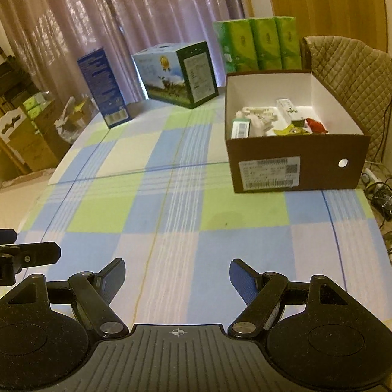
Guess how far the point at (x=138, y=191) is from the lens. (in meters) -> 0.472 m.
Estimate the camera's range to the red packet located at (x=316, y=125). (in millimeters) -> 467 mm.
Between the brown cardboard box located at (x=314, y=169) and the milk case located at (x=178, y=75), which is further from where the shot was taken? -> The milk case.
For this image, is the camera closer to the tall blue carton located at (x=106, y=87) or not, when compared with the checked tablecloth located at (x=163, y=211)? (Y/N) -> N.
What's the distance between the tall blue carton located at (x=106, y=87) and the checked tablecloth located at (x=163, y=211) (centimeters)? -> 49.0 cm.
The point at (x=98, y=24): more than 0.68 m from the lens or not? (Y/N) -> Y.
